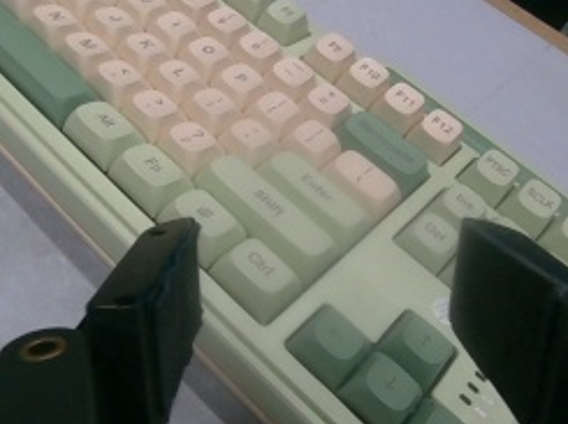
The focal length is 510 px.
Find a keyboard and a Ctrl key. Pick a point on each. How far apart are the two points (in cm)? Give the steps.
Keyboard: pixel (156, 84), depth ≈ 18.4 cm
Ctrl key: pixel (256, 276), depth ≈ 14.2 cm
Gap in the image plane ≈ 7.8 cm
Depth gap = 18.4 - 14.2 = 4.2 cm
Total distance = sqrt(gap in the image plane^2 + depth gap^2) = sqrt(7.8^2 + 4.2^2) = 8.9 cm
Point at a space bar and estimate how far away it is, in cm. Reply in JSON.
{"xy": [5, 40], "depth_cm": 17.2}
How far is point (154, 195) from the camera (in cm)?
15.2
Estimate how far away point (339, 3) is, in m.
0.327
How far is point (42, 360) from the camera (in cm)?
6.6
